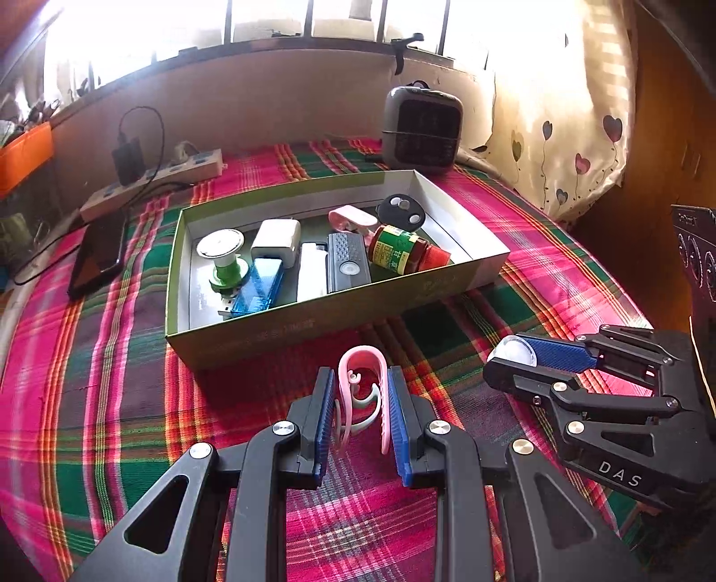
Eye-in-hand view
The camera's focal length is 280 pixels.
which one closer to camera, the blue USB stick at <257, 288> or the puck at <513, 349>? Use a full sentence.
Between the blue USB stick at <257, 288> and the puck at <513, 349>, the one closer to the camera is the puck.
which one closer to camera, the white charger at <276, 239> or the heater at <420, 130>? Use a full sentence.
Between the white charger at <276, 239> and the heater at <420, 130>, the one closer to the camera is the white charger.
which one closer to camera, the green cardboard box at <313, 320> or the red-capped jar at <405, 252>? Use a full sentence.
Between the green cardboard box at <313, 320> and the red-capped jar at <405, 252>, the one closer to the camera is the green cardboard box.
